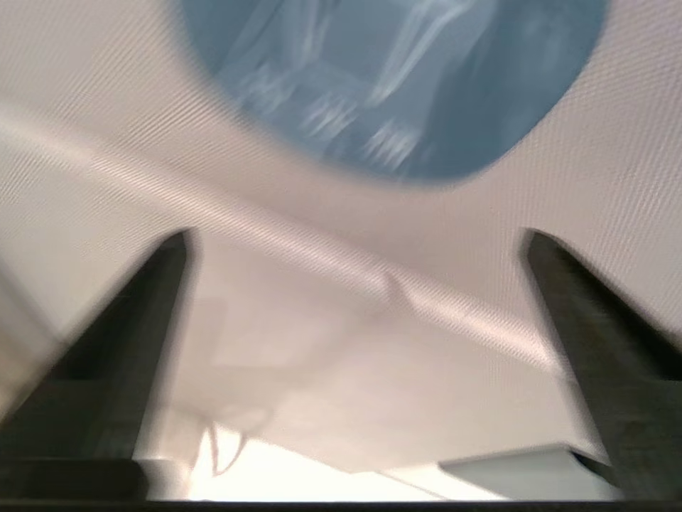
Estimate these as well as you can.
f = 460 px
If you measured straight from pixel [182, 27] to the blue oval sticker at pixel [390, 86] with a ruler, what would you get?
About 5.9 cm apart.

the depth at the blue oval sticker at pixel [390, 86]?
Maybe 12.9 cm.

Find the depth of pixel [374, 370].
Its depth is about 29.3 cm.

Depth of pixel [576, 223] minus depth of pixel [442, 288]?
Something like -5.4 cm.

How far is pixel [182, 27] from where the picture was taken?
12.6 cm.

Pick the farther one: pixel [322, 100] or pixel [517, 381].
Pixel [517, 381] lies farther out.

